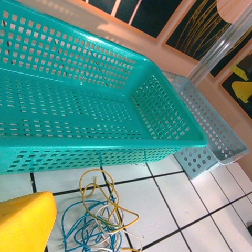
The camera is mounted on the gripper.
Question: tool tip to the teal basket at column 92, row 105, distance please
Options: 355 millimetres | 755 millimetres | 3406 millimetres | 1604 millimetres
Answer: 355 millimetres

